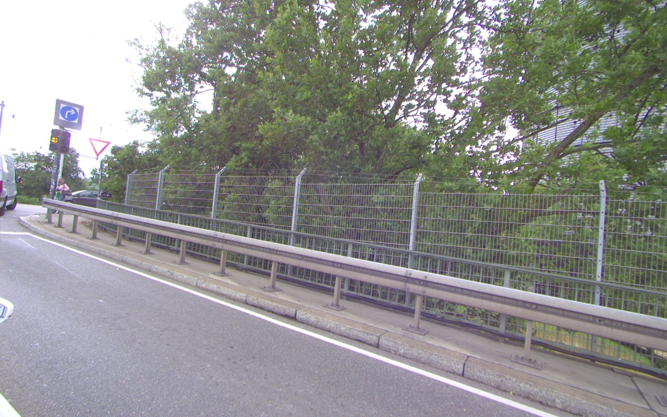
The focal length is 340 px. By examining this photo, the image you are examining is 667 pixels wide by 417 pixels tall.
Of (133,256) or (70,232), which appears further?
(70,232)

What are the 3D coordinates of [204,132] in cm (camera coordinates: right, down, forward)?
(-508, -320, 1332)

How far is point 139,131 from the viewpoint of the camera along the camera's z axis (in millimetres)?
21169

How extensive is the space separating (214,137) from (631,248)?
38.7 feet

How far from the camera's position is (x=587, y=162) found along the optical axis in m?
13.7

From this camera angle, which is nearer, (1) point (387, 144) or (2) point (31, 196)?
(1) point (387, 144)

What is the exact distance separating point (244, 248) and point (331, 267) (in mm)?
1931

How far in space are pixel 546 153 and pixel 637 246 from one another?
2864 mm

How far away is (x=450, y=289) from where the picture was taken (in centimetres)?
450

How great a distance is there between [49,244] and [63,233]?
1714 mm

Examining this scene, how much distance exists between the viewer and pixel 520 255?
17.8ft

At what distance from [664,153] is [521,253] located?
10.8 feet

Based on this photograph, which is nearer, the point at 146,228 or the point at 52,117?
the point at 146,228

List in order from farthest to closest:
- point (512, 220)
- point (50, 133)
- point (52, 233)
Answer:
point (50, 133)
point (52, 233)
point (512, 220)

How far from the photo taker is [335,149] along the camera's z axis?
8.29 m

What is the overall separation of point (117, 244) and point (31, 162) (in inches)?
2071

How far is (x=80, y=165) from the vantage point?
1770 inches

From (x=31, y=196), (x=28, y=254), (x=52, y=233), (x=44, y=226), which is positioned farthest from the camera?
(x=31, y=196)

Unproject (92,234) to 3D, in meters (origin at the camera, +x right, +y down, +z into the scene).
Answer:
(-7.52, 0.49, 10.63)

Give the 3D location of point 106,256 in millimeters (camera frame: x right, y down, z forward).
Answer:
(-5248, 859, 7876)

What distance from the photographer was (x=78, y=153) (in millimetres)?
44483

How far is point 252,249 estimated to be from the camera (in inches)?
248

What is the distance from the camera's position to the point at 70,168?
4189 centimetres
